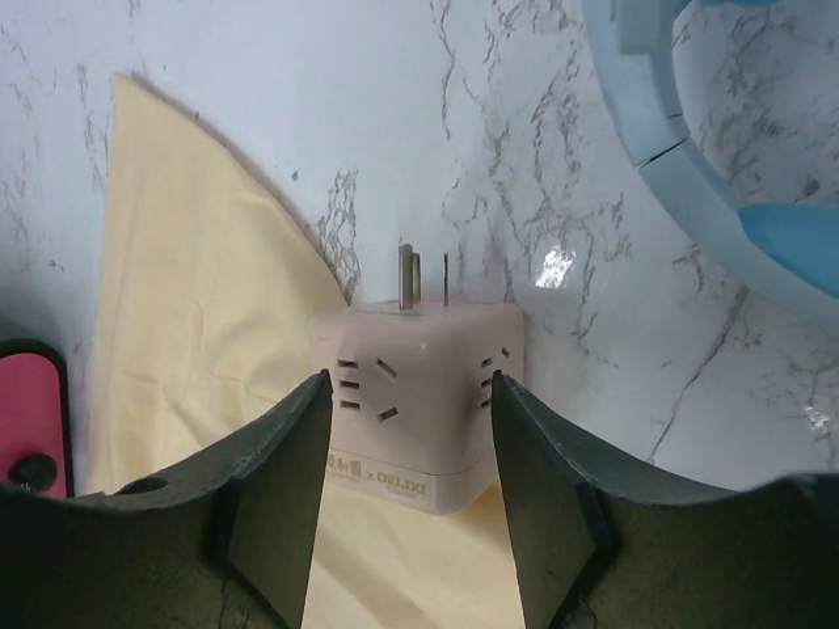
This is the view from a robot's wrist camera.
How far left or right of the fingertips is the yellow cloth at (x=214, y=281), in mm? A rough figure will do. Leave out the unit. Count right as positive.

-108

how much further does the gripper need to advance to be level with the yellow cloth at (x=214, y=281)
Report lengths in mm. A rough figure will do. Leave out the unit.

115

Distance from the end of the fingers to the pink plug adapter, please. Report lengths in mm. A rough figure will do. Leave out the unit.

15

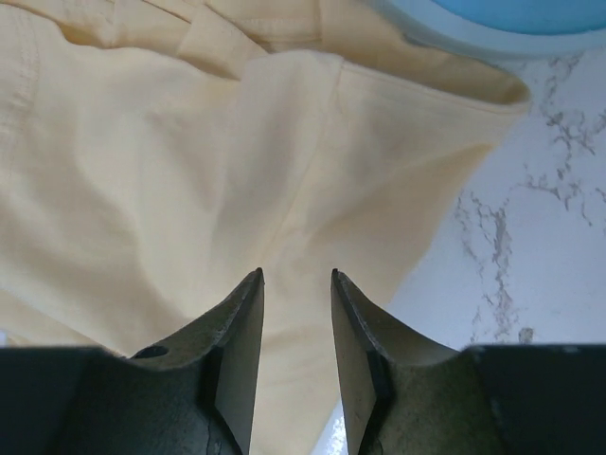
How far left or right of the fingertips is the pale yellow-cream cloth t-shirt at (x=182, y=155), in mm? A rough figure will do. Leave out the unit. Use signs: + is right.

-61

how much further does the gripper need to advance to be level with the pale yellow-cream cloth t-shirt
Report lengths in mm. A rough figure will do. Leave out the unit.

76

